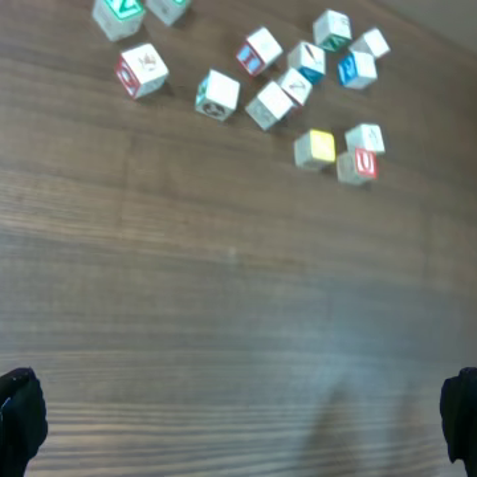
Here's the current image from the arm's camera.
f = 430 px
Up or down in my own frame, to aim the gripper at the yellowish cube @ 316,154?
To aim directly at the yellowish cube @ 316,154, the end effector must shift, in its own frame, down.
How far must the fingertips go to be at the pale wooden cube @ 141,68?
About 33.1 cm from the pale wooden cube @ 141,68.
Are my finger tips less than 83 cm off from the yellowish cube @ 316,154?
Yes
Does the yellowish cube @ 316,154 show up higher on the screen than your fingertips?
Yes.
